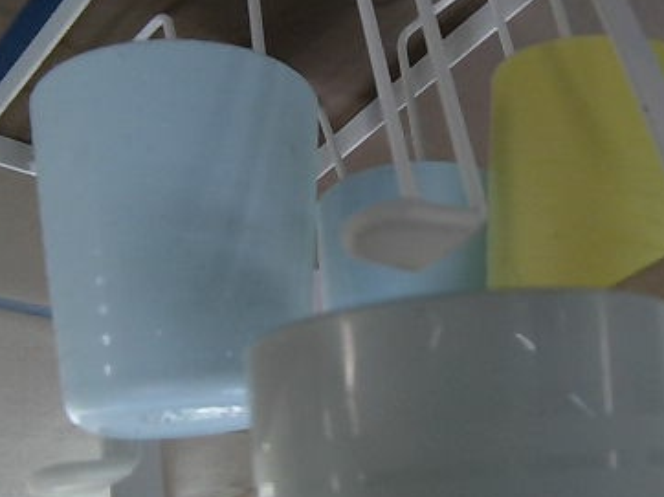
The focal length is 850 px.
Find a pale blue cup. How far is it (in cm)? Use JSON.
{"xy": [177, 145], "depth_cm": 19.2}
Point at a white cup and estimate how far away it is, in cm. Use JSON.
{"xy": [474, 459], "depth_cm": 10.7}
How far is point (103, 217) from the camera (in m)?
0.191
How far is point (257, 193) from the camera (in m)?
0.199
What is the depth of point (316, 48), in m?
0.331
